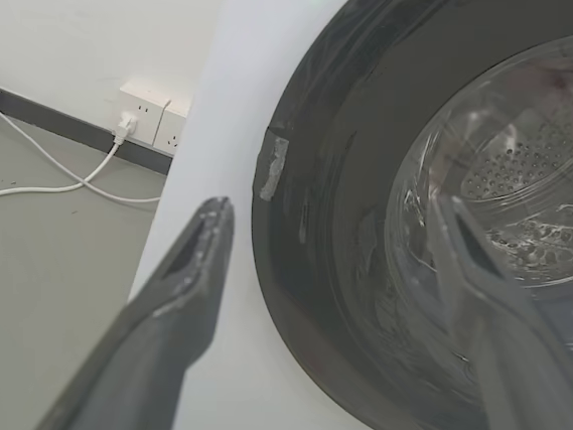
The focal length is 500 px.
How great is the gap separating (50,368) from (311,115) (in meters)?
0.554

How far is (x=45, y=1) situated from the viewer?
0.963 m

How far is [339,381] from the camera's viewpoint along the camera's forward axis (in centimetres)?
44.3

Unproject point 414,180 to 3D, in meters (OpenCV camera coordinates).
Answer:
(0.101, -0.028, 0.383)

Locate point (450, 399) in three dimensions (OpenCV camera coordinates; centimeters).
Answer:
(14.8, 16.5, 44.3)

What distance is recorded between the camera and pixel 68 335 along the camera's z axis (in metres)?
0.742

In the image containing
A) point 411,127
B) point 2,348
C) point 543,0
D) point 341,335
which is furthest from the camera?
point 2,348

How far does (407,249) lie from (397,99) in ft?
0.470

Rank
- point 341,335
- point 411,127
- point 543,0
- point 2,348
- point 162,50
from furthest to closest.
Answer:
point 162,50
point 2,348
point 341,335
point 411,127
point 543,0

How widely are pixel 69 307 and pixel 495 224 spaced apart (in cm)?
62.8

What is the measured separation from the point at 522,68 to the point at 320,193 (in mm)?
172

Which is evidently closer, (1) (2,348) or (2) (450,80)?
(2) (450,80)

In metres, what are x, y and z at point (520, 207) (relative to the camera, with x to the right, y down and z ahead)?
(0.203, -0.006, 0.412)

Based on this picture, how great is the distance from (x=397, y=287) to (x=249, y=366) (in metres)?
0.178

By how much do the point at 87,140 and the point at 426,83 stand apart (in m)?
0.974

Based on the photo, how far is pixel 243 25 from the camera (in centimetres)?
32.2

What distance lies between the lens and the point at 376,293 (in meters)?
0.409

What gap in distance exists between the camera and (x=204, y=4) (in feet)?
2.987

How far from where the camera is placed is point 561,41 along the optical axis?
0.964 ft

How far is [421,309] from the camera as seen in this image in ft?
1.399

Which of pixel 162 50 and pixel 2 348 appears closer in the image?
pixel 2 348

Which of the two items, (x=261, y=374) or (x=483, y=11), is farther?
(x=261, y=374)

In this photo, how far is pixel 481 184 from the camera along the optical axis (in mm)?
402
